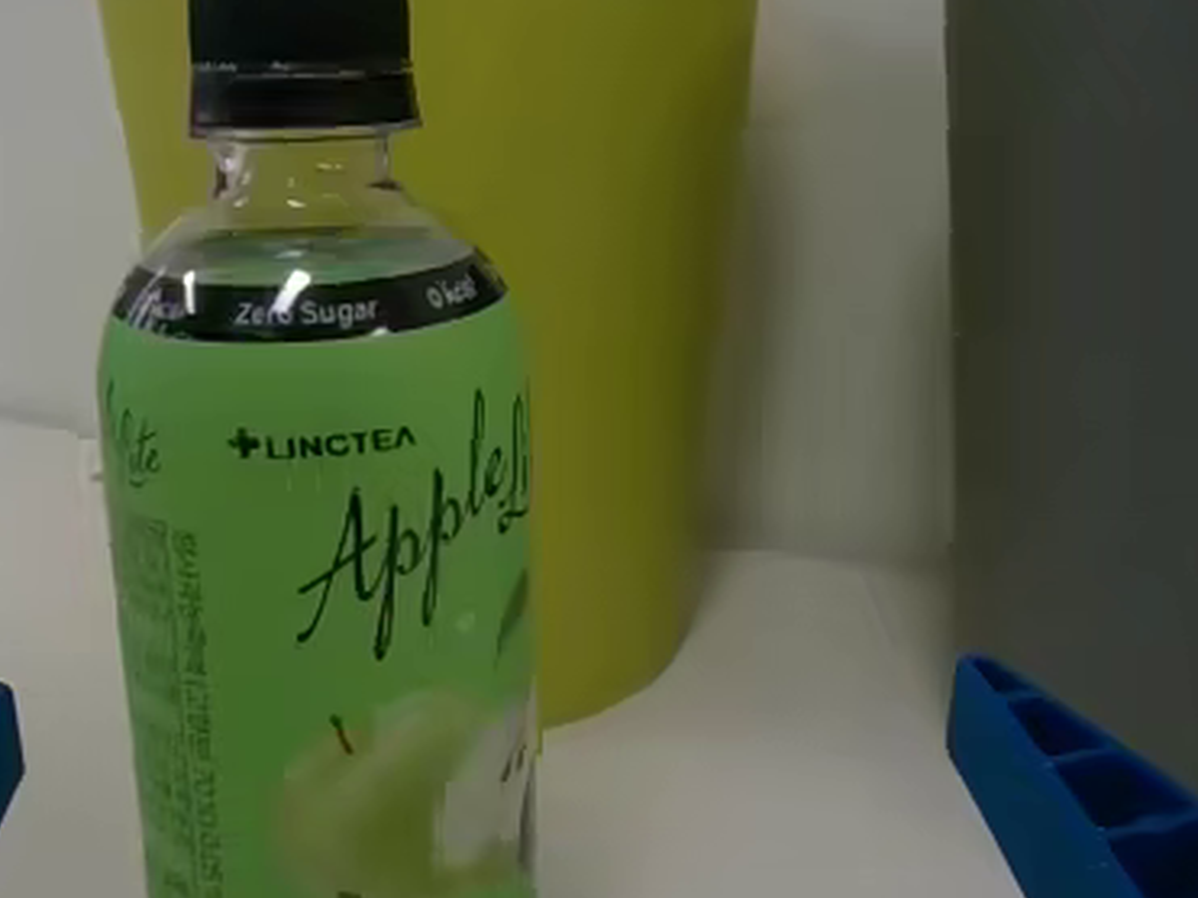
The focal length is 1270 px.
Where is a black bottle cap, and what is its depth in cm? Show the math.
Pixel: (250, 46)
Edge pixels: (191, 51), (407, 41)
Size in pixels = √((407 - 191)² + (51 - 41)²) = 216 px
Actual size ≈ 2.9 cm
Distance from the camera = focal length · actual size / size in pixels = 1270 · 2.9 / 216 = 17.1 cm
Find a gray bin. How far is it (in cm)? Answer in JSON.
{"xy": [1105, 66], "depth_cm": 24.0}
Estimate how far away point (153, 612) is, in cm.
17.1
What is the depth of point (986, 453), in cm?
29.9
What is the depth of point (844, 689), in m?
0.39
